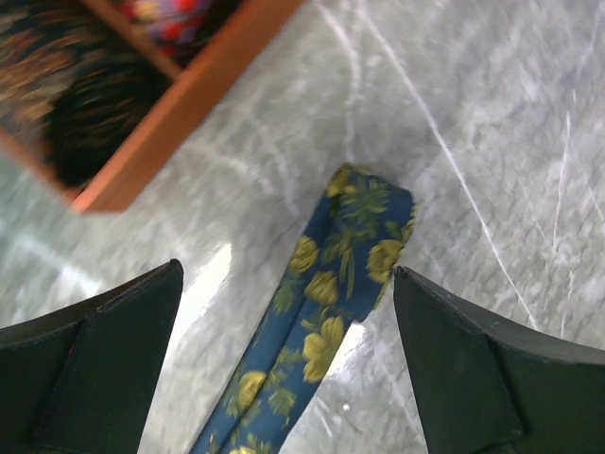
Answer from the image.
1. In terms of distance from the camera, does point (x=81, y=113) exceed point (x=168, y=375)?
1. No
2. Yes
1
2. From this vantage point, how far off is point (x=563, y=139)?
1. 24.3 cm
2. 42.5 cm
1
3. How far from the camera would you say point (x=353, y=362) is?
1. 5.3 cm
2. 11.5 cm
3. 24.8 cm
3
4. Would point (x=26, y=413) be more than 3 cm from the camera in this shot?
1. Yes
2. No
1
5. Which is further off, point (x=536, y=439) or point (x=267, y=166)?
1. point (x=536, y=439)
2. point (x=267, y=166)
2
